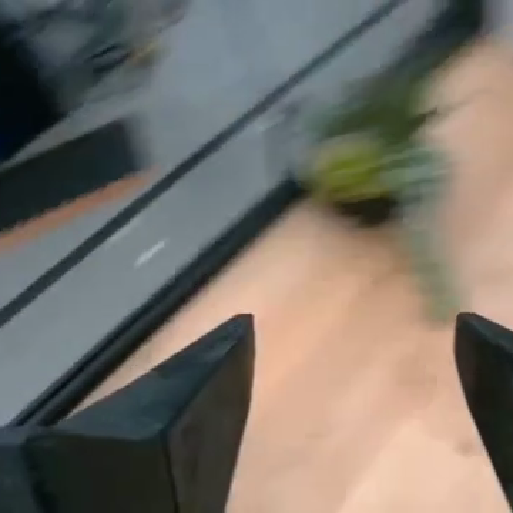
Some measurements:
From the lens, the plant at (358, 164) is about 36cm away.
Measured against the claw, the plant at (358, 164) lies right.
